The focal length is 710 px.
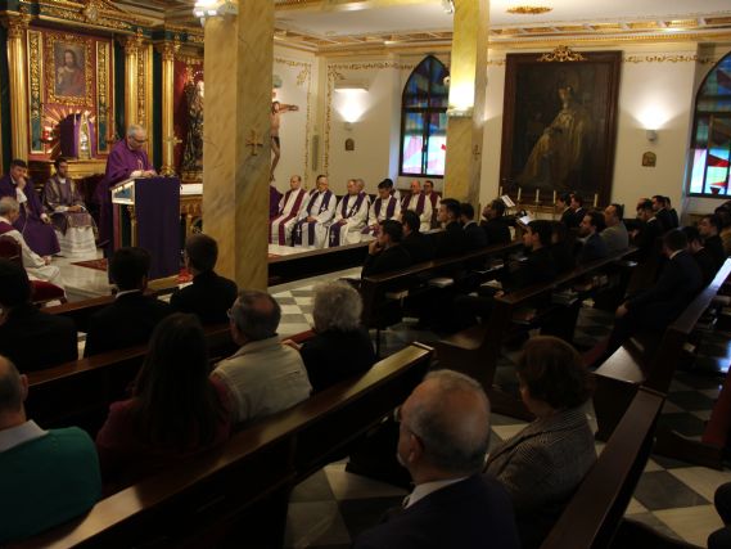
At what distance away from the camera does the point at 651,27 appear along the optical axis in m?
13.0

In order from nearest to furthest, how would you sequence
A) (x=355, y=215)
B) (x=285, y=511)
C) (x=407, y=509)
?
(x=407, y=509) < (x=285, y=511) < (x=355, y=215)

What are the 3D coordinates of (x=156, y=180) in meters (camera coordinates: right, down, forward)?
(-2.38, -1.07, 8.00)

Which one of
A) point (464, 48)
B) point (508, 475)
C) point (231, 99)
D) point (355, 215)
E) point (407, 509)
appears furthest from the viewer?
point (355, 215)

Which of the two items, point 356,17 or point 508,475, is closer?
point 508,475

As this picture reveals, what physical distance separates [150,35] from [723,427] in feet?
36.7

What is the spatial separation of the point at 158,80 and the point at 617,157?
29.2 ft

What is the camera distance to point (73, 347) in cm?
350

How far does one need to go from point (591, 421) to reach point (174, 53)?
10310mm

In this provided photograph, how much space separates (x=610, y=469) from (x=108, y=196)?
8.37 m

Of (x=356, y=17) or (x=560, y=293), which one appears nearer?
(x=560, y=293)

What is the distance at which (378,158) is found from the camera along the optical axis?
651 inches

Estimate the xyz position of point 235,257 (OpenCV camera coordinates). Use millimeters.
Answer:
(-1172, -151, 6364)

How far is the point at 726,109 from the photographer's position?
13.4 m

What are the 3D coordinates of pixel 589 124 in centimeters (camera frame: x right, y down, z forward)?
(447, -301, 1429)

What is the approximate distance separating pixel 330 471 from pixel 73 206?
8249 mm

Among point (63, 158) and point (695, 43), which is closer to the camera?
point (63, 158)

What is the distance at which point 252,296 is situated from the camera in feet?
9.64

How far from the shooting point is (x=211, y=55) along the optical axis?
20.4 feet

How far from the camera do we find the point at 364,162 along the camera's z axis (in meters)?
16.7

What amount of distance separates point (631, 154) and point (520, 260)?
7.62 meters

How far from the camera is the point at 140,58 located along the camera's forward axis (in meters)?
12.3

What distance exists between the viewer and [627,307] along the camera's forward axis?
5.86m
